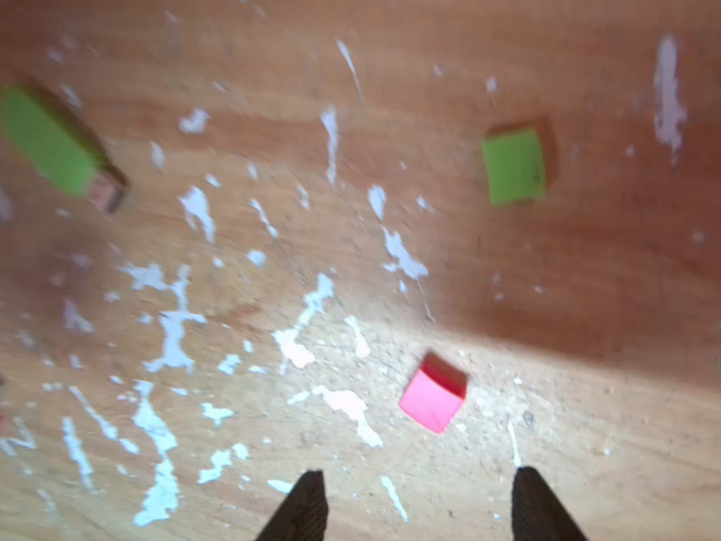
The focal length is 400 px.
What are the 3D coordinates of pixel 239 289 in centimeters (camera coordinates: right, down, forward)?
(-4.4, 0.7, 16.4)

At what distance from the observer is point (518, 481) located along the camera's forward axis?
0.305 ft

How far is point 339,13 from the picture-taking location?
12.9 centimetres

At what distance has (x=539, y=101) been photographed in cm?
11.3

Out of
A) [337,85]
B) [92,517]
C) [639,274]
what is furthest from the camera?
[92,517]

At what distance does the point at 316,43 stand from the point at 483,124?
0.060 metres

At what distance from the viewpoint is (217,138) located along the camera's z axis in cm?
15.3

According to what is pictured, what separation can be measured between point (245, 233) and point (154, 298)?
0.051m

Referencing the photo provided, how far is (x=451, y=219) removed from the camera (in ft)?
0.425

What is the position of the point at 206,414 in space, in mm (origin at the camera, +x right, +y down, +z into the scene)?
(-62, 56, 183)

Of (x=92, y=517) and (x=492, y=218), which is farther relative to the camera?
(x=92, y=517)

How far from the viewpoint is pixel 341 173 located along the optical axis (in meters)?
0.140

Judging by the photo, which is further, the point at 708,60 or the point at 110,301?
the point at 110,301

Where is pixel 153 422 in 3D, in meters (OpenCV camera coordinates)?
(-0.088, 0.062, 0.194)

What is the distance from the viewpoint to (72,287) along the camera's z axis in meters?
0.193

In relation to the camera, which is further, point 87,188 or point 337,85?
point 87,188

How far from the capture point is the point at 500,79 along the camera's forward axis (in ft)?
0.380

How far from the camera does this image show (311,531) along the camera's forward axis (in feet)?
0.296

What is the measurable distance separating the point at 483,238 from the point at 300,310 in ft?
0.237

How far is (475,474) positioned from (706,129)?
12.8 centimetres

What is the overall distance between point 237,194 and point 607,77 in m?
0.127

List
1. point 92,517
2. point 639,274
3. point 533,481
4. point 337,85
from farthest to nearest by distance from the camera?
1. point 92,517
2. point 337,85
3. point 639,274
4. point 533,481

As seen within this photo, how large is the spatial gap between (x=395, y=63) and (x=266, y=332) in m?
0.102
